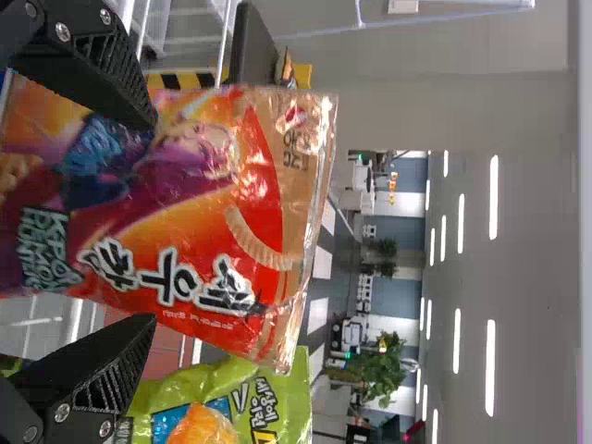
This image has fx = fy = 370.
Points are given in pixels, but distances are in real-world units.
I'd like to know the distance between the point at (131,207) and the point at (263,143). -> Approx. 7.3 centimetres
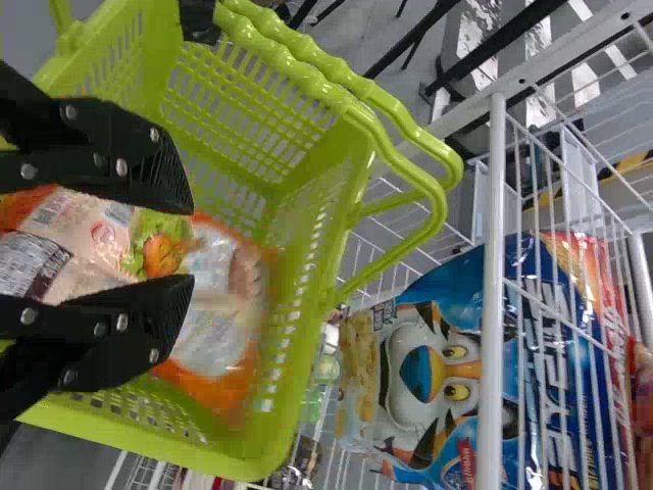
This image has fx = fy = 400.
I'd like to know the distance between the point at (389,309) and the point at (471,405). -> Approx. 14.1 centimetres
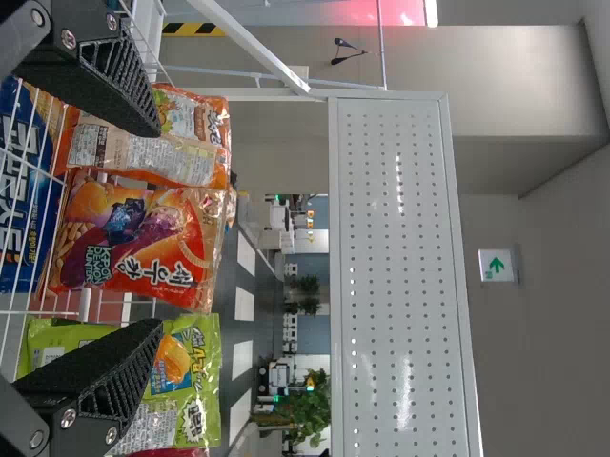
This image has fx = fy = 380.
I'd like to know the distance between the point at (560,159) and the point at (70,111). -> Approx. 219.2 centimetres
